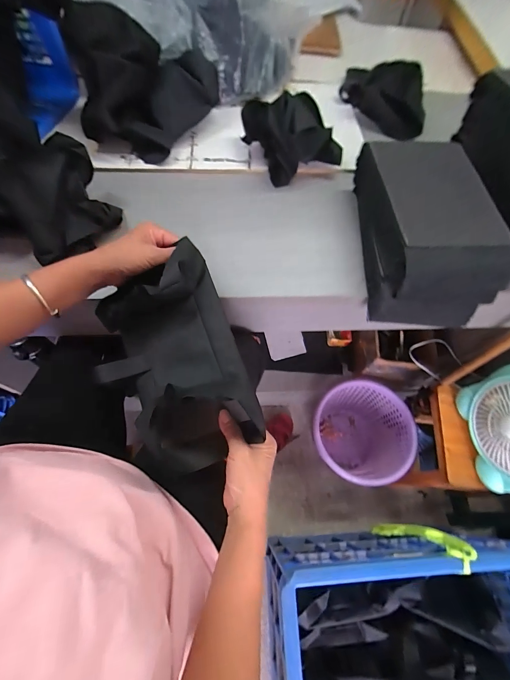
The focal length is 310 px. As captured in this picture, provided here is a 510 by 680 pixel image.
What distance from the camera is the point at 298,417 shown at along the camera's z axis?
1131mm

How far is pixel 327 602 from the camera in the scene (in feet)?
2.378

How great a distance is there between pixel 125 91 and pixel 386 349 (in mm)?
880

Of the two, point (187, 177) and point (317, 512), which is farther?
point (317, 512)

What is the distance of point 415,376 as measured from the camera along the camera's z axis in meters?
0.907

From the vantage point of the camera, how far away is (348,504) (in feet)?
3.210

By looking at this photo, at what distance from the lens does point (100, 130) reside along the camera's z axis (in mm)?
565

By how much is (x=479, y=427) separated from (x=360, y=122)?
73.1cm

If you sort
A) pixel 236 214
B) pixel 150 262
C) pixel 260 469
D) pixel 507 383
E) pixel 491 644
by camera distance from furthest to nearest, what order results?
pixel 491 644 → pixel 507 383 → pixel 236 214 → pixel 150 262 → pixel 260 469

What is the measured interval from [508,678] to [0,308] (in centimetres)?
127.2

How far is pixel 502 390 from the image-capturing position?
63.6 centimetres

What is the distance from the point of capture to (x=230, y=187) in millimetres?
589

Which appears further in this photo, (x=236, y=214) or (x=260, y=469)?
(x=236, y=214)

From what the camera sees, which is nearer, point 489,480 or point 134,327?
point 134,327

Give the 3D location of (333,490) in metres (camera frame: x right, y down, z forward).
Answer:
(0.259, 0.497, 1.027)

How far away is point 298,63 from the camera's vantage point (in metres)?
0.753

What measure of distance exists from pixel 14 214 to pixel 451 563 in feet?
2.995

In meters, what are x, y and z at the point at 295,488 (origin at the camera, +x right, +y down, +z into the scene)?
(0.136, 0.500, 1.046)

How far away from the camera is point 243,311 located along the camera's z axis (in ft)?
1.701

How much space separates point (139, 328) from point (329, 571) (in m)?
0.529

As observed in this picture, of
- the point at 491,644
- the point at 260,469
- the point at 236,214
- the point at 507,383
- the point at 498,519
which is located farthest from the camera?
the point at 498,519

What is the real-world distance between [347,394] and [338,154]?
0.652 metres

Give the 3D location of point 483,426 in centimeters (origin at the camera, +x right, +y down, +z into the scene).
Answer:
(49.1, 18.6, 66.8)
